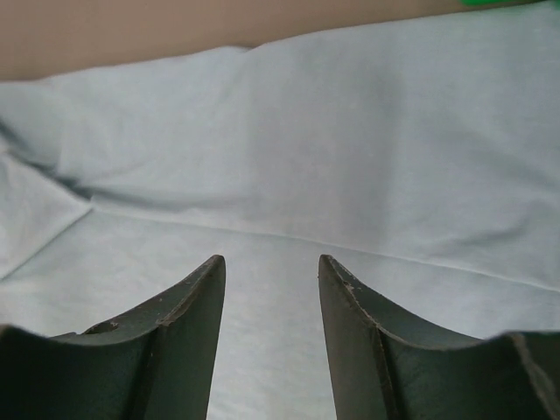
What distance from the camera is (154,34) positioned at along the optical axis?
29.0 centimetres

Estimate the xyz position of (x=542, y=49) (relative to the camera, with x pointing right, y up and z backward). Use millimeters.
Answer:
(146, 91, -188)

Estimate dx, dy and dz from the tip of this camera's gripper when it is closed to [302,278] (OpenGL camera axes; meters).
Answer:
(0.021, -0.032, -0.122)

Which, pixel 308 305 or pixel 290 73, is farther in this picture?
pixel 308 305

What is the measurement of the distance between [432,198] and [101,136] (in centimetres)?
29.6

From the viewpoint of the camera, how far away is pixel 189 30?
276mm

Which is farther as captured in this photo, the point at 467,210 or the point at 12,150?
the point at 12,150

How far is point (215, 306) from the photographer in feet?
0.395

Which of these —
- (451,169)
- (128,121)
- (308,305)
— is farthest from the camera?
(128,121)

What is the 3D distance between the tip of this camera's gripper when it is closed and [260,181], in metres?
0.129

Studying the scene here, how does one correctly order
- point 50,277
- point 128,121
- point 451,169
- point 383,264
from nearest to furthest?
point 451,169
point 383,264
point 128,121
point 50,277

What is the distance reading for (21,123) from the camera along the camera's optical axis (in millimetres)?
365

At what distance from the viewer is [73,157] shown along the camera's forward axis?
13.54 inches

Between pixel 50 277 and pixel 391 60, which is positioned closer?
pixel 391 60

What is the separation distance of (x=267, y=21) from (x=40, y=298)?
402 millimetres

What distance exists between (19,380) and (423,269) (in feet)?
0.777

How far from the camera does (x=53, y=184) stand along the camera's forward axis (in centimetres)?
35.7

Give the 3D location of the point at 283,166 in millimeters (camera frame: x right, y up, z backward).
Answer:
(2, 35, -260)

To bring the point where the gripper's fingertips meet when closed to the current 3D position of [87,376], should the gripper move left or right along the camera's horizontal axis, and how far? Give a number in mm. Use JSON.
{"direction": "left", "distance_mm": 22}

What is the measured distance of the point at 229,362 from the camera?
31.2 cm

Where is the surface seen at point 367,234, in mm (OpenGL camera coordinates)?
(62, -15, -244)

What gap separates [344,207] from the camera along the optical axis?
0.811 feet

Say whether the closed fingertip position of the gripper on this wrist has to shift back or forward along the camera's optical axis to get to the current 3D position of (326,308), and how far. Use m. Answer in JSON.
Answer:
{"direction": "back", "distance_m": 0.024}

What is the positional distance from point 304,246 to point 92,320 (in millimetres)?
271

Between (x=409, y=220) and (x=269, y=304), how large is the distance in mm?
131

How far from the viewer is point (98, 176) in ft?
1.098

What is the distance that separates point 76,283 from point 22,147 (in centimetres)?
16.1
